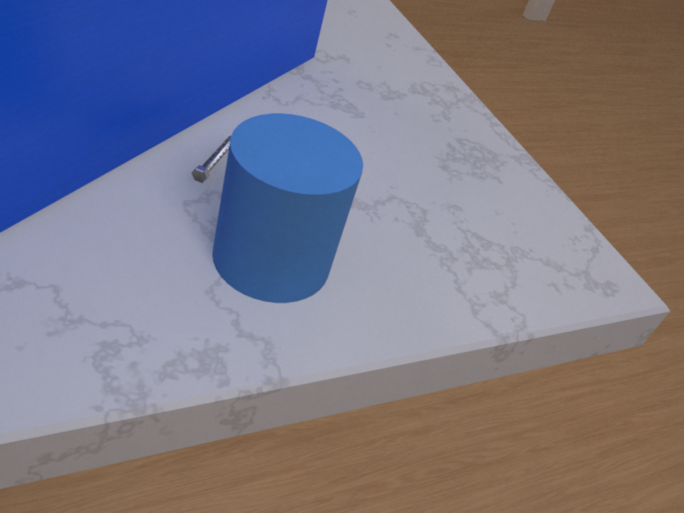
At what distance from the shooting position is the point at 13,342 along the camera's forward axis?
8.31 inches

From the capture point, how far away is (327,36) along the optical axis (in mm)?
418

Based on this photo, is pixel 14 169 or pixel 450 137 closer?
pixel 14 169

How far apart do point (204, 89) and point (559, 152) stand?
1.603 meters

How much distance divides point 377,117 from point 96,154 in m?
0.154

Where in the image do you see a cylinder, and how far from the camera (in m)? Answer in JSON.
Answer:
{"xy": [283, 206], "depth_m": 0.219}

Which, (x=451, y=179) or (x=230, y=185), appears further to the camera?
(x=451, y=179)

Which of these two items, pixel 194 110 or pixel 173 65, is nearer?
pixel 173 65

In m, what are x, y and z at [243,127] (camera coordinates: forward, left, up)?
(0.234, 0.034, 0.044)

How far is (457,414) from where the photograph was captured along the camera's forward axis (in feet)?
3.526

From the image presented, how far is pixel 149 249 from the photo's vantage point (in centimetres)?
25.4

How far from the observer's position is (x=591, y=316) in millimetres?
287

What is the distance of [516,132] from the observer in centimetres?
179.3

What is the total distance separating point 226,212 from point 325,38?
0.217m

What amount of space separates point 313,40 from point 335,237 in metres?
0.178

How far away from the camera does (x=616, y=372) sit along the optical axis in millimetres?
1230

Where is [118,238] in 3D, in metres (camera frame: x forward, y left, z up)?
(0.254, 0.082, 0.007)

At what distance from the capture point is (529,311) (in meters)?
0.280
